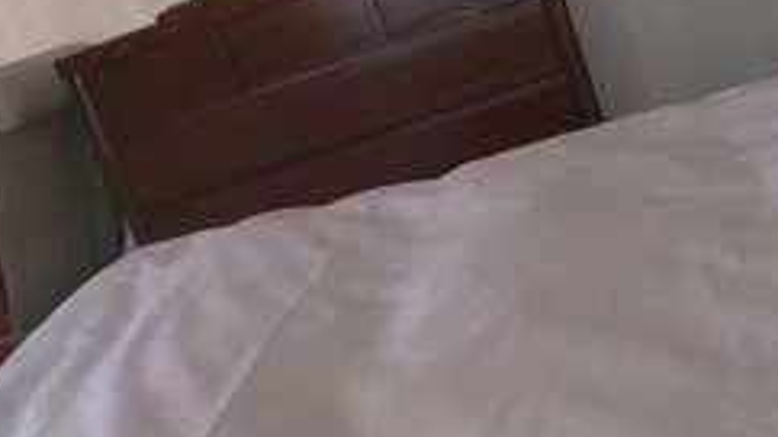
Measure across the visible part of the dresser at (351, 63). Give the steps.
Physical size ≈ 114.9 cm
Edge pixels: (91, 130), (565, 9)
Size in pixels = √((565 - 91)² + (130 - 9)²) = 489 px
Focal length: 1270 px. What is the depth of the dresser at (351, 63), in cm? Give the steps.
Depth = focal length × physical size / size in pixels = 1270 × 114.9 / 489 = 298.4 cm
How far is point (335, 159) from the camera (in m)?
2.952
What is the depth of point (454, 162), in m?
2.921
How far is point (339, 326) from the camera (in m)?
0.934
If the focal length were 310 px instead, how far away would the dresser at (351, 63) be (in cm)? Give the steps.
Depth = focal length × physical size / size in pixels = 310 × 114.9 / 489 = 72.8 cm
